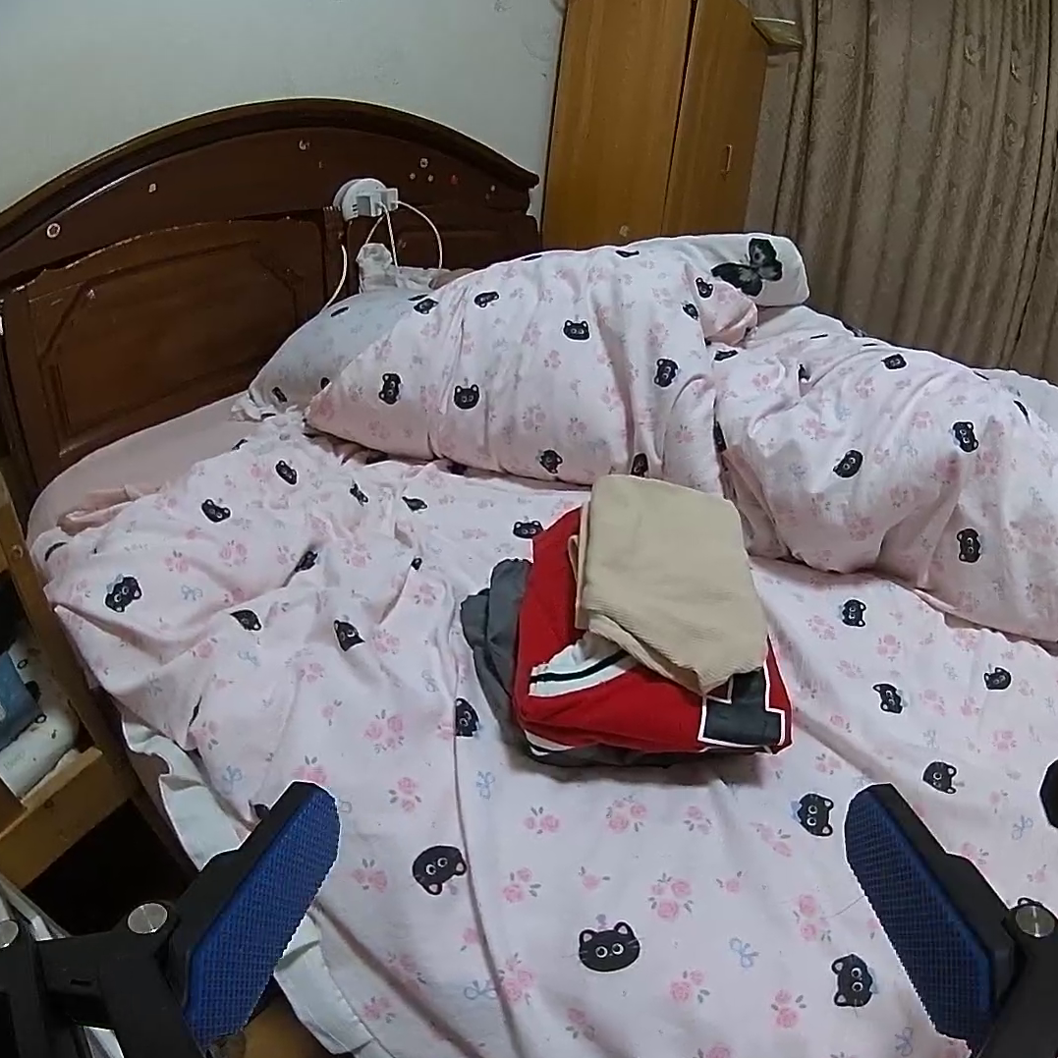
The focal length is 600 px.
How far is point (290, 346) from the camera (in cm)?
83.0
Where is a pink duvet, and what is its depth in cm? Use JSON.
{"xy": [973, 606], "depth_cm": 51.6}
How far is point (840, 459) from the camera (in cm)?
53.9
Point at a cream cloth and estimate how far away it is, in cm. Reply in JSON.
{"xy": [667, 588], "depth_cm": 38.0}
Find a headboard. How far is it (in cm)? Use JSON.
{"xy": [132, 292], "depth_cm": 68.8}
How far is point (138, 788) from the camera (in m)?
0.476
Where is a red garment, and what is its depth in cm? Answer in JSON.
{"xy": [590, 696], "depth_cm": 35.1}
